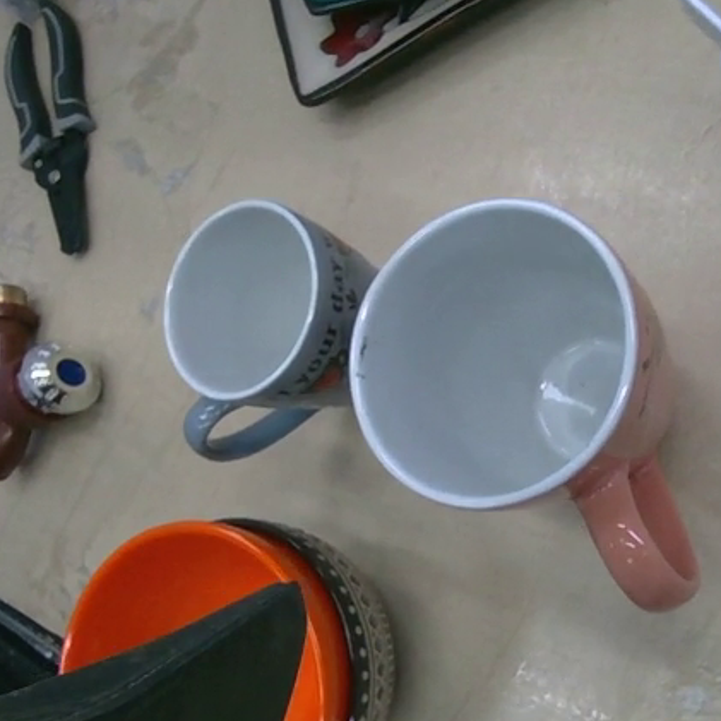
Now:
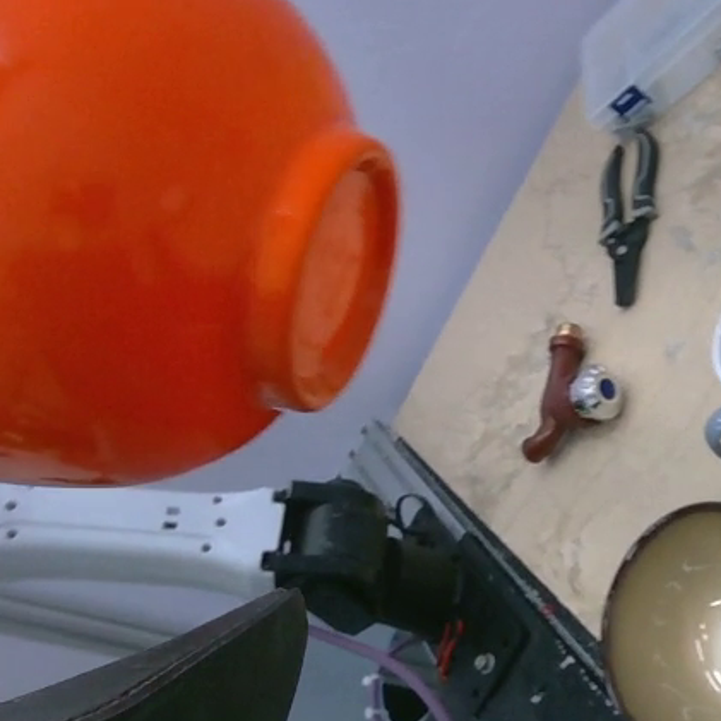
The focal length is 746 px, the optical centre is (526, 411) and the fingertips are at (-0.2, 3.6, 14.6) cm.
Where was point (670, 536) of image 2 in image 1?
[138, 570]
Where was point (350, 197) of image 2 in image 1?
out of view
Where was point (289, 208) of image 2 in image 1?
out of view
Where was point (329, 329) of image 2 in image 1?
out of view
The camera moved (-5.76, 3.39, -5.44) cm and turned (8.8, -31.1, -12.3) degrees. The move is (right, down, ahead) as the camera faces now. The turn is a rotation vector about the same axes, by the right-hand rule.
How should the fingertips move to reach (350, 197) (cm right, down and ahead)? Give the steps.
Match in image 1: out of view, so can't triangulate
Depth ≈ 12.8 cm
Right of the camera = (x - centre x) * depth / focal length = (350 - 526) * 12.8 / 746 = -3.0 cm
Down from the camera = (y - centre y) * depth / focal length = (197 - 411) * 12.8 / 746 = -3.7 cm
From the fingertips = (right, down, depth) - fingertips = (-3.0, -3.7, 12.8) - (-0.2, 3.6, 14.6) = (-2.8, -7.3, -1.8) cm
Would the fingertips close on that exact spot? no
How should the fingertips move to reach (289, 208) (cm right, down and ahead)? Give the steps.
Match in image 1: out of view, so can't triangulate
Depth ≈ 11.4 cm
Right of the camera = (x - centre x) * depth / focal length = (289 - 526) * 11.4 / 746 = -3.6 cm
Down from the camera = (y - centre y) * depth / focal length = (208 - 411) * 11.4 / 746 = -3.1 cm
From the fingertips = (right, down, depth) - fingertips = (-3.6, -3.1, 11.4) - (-0.2, 3.6, 14.6) = (-3.4, -6.7, -3.2) cm
Would the fingertips close on that exact spot? no
